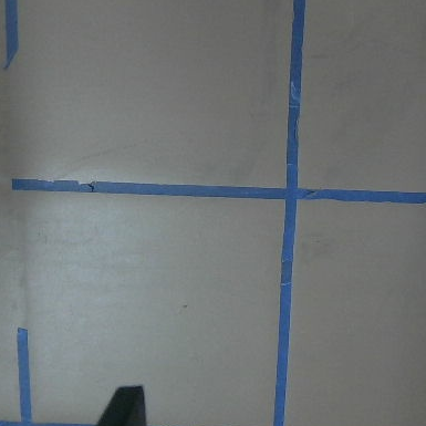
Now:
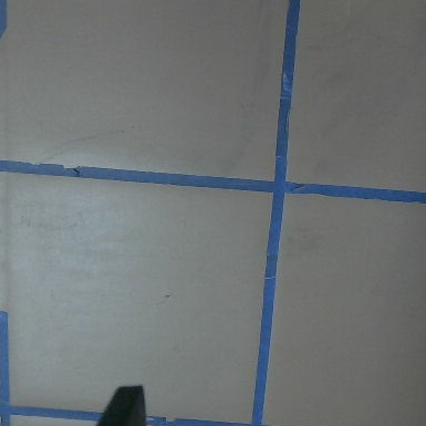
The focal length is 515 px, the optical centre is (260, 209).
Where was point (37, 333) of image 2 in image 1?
[56, 349]
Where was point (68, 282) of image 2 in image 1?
[86, 297]
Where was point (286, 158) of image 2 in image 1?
[296, 165]
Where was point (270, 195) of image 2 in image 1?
[283, 202]
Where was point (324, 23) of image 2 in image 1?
[329, 32]
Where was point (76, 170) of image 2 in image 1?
[91, 186]
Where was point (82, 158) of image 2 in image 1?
[96, 174]
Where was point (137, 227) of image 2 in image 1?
[153, 239]
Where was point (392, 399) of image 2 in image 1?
[411, 400]
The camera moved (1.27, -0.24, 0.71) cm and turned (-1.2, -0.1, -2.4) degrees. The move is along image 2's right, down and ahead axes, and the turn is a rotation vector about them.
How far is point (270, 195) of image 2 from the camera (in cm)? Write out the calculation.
Same point in image 1: (283, 202)
Lens distortion: small
Corrected for the turn = (283, 202) rotated by (1.2, 0.1, 2.4) degrees = (284, 192)
Shift in x = 284 - 270 = 14 px
Pixels from centre = 284 - 260 = 24 px
Depth = (focal length * move right - pixels from centre * move ahead) / shift = (515 * 1.27 - 24 * 0.71) / 14 = (654.05 - 17.04) / 14 = 637.01 / 14 = 45.5 cm
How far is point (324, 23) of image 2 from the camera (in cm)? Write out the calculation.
Same point in image 1: (329, 32)
Lens distortion: small
Corrected for the turn = (329, 32) rotated by (1.2, 0.1, 2.4) degrees = (338, 23)
Shift in x = 338 - 324 = 14 px
Pixels from centre = 338 - 260 = 78 px
Depth = (focal length * move right - pixels from centre * move ahead) / shift = (515 * 1.27 - 78 * 0.71) / 14 = (654.05 - 55.38) / 14 = 598.67 / 14 = 42.8 cm
